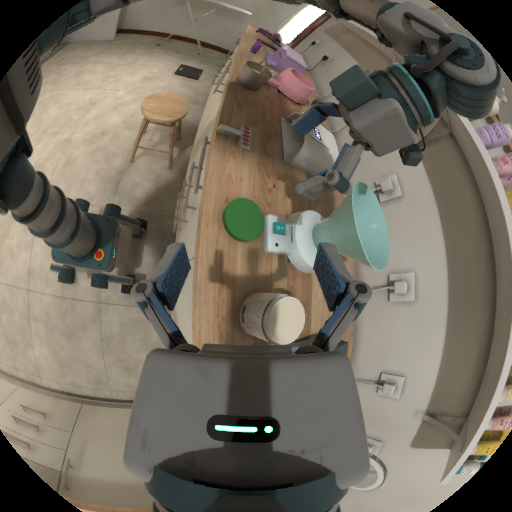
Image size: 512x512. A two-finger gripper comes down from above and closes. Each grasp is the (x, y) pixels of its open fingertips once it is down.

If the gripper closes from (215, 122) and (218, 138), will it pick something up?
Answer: No

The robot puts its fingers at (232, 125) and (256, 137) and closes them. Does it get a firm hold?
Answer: Yes

